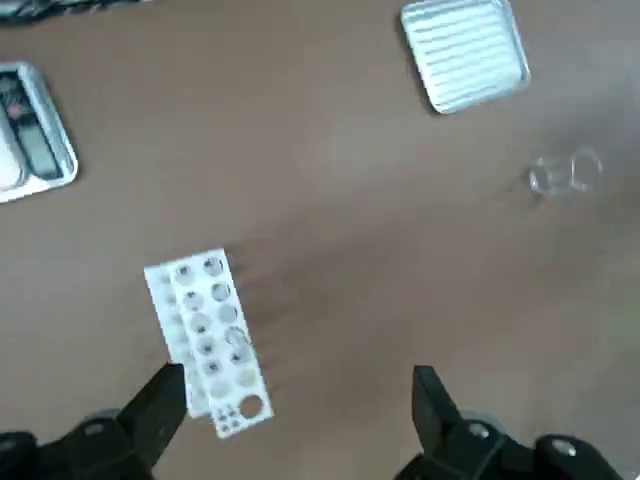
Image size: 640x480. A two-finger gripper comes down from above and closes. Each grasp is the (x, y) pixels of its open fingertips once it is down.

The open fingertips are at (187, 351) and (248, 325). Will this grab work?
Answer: Yes

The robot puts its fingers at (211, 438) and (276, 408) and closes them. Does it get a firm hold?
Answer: No

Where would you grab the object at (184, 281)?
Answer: [[184, 353], [252, 328]]

